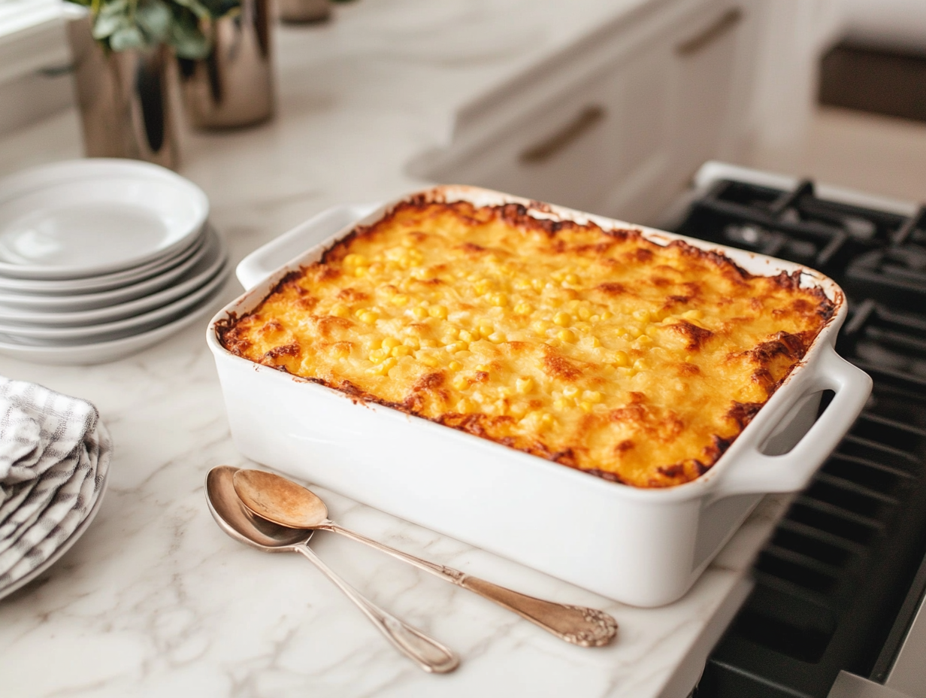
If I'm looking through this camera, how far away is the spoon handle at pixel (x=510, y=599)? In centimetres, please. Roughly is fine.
~70 centimetres
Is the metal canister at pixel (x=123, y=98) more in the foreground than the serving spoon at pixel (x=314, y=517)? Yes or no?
no
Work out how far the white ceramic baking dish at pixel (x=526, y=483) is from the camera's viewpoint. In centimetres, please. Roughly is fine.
~68 centimetres
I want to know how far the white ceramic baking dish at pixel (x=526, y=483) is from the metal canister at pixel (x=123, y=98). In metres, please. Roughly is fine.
~0.53 metres
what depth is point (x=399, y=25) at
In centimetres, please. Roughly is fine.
~147 centimetres
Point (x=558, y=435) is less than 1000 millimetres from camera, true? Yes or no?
yes
